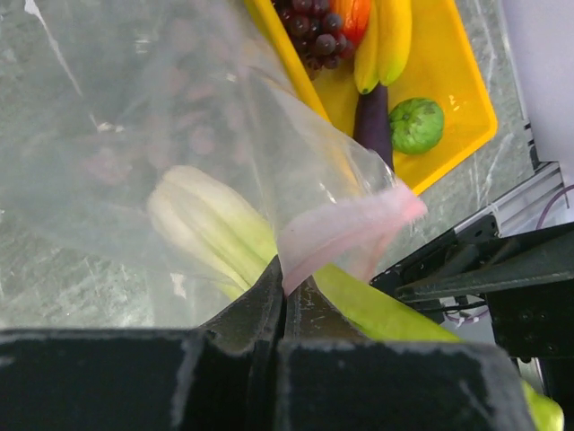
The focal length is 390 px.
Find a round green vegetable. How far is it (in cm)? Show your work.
Location: (415, 117)
Edges: (416, 98), (416, 153)
Span in the image = 153 - 98 = 55 px
Real span ≈ 6.8 cm
Distance = focal length · real span / span in the image = 390 · 6.8 / 55 = 48.2 cm
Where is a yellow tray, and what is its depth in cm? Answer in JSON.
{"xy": [441, 78], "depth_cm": 53.7}
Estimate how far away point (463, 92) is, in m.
0.530
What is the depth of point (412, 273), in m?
0.562
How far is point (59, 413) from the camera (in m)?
0.030
